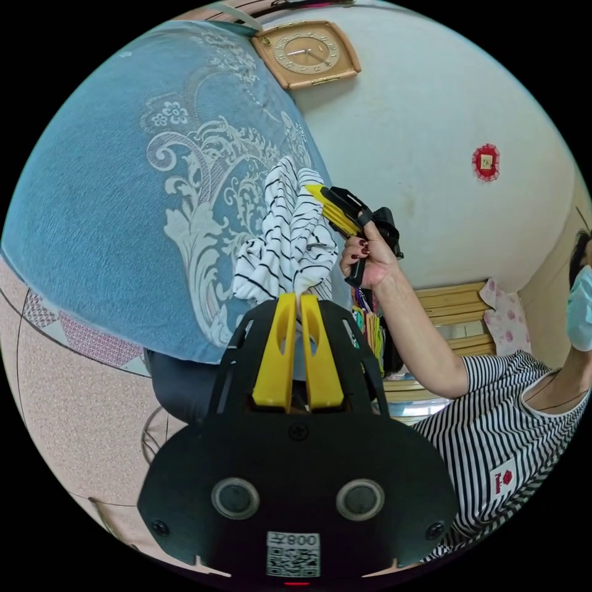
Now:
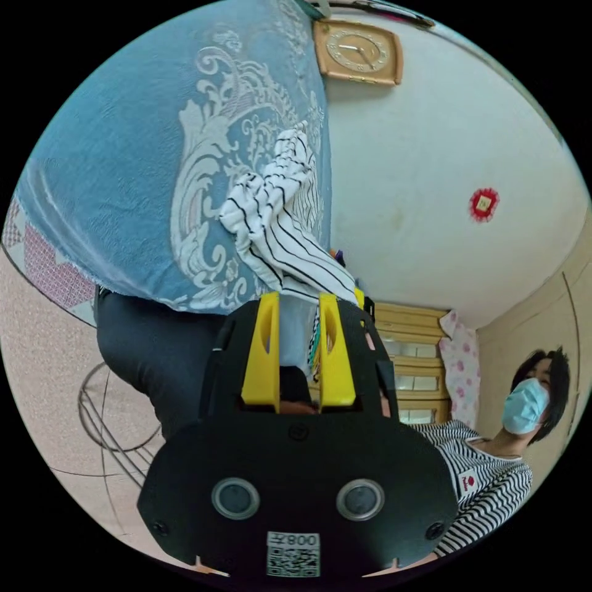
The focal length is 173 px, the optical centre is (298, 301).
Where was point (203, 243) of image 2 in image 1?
[226, 322]
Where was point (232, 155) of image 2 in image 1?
[226, 233]
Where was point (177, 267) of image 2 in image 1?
[213, 344]
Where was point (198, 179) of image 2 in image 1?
[205, 275]
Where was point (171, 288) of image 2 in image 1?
[212, 356]
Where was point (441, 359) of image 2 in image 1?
[489, 333]
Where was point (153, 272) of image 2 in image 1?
[196, 352]
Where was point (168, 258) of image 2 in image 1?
[203, 341]
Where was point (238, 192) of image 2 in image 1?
[243, 264]
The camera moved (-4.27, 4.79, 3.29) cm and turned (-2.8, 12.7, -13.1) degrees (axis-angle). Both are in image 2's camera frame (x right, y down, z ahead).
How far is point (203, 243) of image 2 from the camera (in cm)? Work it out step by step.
Same point in image 1: (226, 322)
Lens distortion: too large to triangulate
Depth by eye ≈ 15.4 cm
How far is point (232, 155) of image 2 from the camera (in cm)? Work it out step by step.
Same point in image 1: (226, 233)
Lens distortion: too large to triangulate
Depth by eye ≈ 16.3 cm
